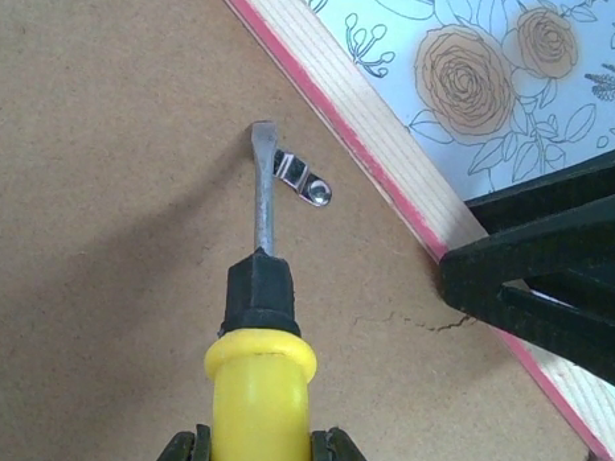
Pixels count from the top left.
Query: How far back from the lens is the spot at pixel 150,35?
Result: 0.140 m.
Query: How far back from the lens is the spot at pixel 236,221?
Result: 0.140 m.
Query: How far back from the lens is the spot at pixel 575,259?
Result: 0.131 m.
